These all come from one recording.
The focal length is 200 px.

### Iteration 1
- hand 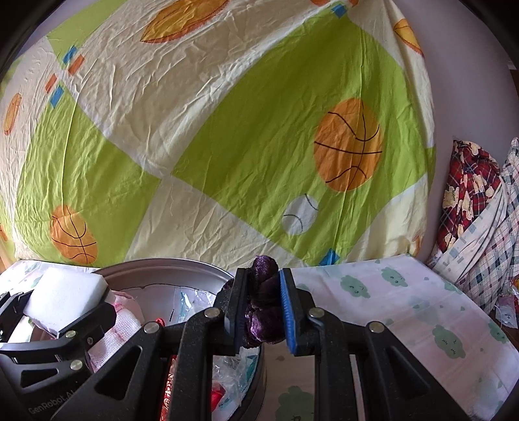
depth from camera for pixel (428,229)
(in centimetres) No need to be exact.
It's roughly 38 cm from the lens.
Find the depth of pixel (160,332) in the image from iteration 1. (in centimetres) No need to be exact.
I'd estimate 6 cm.
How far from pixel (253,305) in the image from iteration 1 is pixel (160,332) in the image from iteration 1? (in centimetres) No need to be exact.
Straight line: 5 cm.

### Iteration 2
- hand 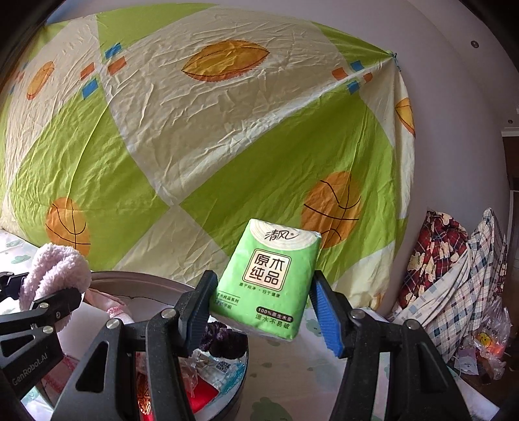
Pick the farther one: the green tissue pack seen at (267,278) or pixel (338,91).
Farther: pixel (338,91)
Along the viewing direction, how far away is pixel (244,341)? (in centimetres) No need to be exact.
About 17 cm.
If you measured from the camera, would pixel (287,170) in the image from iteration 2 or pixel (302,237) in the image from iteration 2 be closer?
Going with pixel (302,237) in the image from iteration 2.
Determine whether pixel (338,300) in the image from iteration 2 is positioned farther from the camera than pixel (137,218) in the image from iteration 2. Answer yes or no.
No
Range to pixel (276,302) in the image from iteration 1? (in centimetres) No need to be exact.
About 10 cm.
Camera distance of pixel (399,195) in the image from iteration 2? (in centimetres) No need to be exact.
Depth: 38 cm.
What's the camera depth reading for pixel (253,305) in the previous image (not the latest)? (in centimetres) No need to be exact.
Pixel (253,305) in the previous image (not the latest) sits about 10 cm away.
